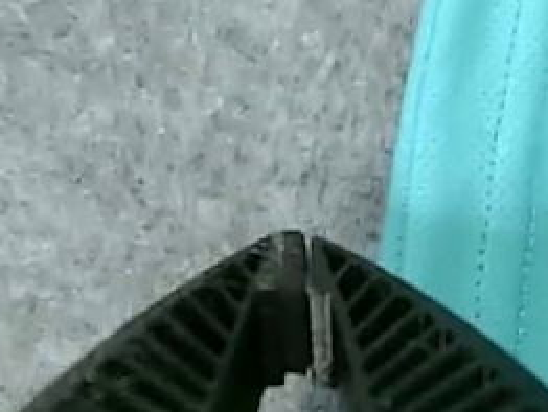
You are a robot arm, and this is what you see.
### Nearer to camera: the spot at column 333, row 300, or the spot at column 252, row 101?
The spot at column 333, row 300

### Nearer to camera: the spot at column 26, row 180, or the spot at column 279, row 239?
The spot at column 279, row 239

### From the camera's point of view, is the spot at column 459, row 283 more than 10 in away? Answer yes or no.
No

